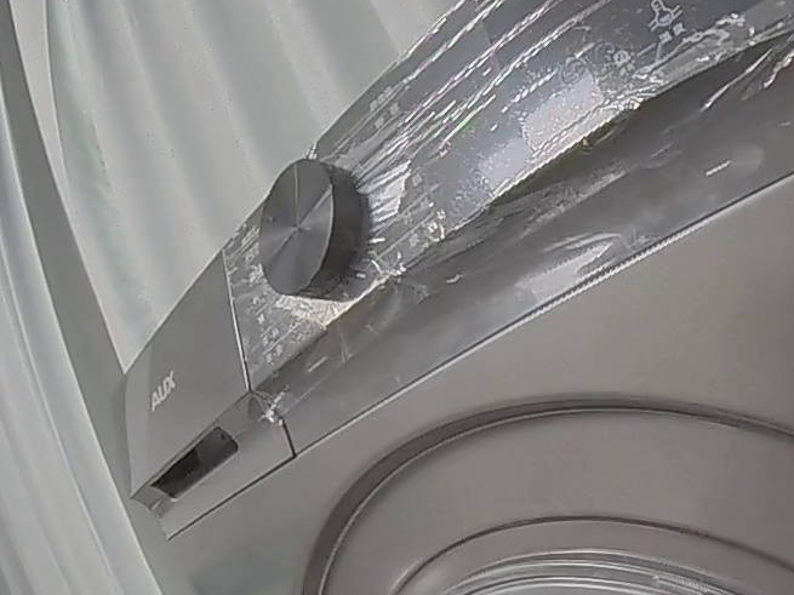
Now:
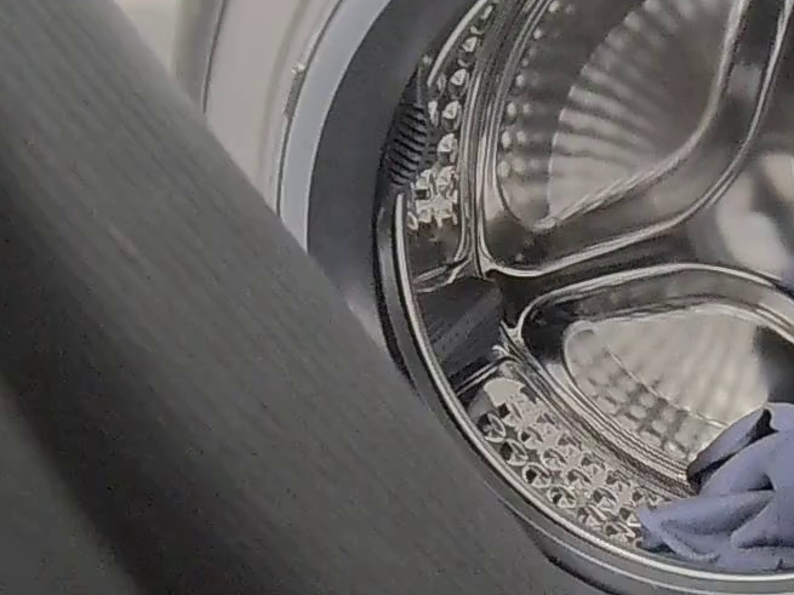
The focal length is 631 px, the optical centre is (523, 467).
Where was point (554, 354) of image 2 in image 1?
out of view
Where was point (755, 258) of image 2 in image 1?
out of view
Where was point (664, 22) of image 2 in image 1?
hidden
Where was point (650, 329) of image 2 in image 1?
out of view
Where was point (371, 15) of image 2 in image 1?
out of view
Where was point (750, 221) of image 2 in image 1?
out of view
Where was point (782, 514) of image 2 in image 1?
out of view
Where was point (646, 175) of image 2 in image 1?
hidden
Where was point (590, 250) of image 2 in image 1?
out of view
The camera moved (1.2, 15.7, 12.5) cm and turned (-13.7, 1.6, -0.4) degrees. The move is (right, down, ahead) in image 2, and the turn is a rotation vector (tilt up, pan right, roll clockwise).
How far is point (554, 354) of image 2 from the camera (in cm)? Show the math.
In image 1: out of view, so can't triangulate
Depth ≈ 57.2 cm
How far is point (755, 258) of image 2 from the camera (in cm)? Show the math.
In image 1: out of view, so can't triangulate
Depth ≈ 41.6 cm
